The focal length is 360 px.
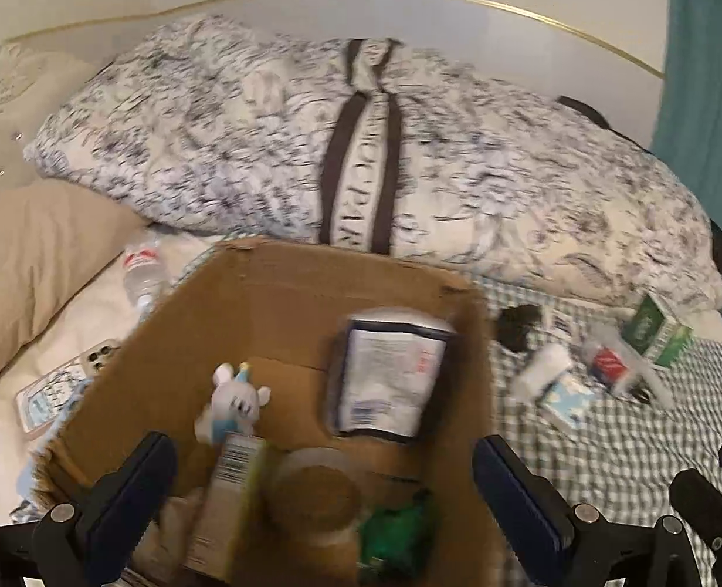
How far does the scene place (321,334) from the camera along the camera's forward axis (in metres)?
0.349

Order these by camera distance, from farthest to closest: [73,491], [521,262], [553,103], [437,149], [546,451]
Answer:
[553,103] → [437,149] → [521,262] → [546,451] → [73,491]

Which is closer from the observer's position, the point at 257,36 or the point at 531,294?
the point at 531,294

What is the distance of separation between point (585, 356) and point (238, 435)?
453 mm

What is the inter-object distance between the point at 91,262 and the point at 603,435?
2.514ft

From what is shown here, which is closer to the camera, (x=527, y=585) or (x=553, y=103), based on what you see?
(x=527, y=585)

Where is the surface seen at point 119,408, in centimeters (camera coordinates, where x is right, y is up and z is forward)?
(-15.1, -7.0, 18.2)

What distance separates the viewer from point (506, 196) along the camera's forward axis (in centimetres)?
53.2

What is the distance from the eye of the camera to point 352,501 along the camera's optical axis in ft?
0.852

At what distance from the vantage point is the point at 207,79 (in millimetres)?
611

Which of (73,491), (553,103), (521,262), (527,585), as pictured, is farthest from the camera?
(553,103)

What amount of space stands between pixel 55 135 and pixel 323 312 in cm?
67.4

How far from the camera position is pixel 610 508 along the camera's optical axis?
0.860 feet

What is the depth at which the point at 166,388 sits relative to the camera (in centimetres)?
23.4

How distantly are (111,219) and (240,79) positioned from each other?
34.5 cm

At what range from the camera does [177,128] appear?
555 millimetres

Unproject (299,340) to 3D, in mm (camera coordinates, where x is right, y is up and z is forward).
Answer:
(-62, -48, 360)

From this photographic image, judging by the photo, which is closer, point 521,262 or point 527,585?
point 527,585

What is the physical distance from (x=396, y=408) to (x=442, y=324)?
0.261 ft

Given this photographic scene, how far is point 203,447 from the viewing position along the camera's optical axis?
27.6 centimetres

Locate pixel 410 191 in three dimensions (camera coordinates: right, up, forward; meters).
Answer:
(0.077, 0.156, 0.534)

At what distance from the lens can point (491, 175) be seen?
543 millimetres

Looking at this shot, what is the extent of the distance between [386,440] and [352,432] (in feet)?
0.116
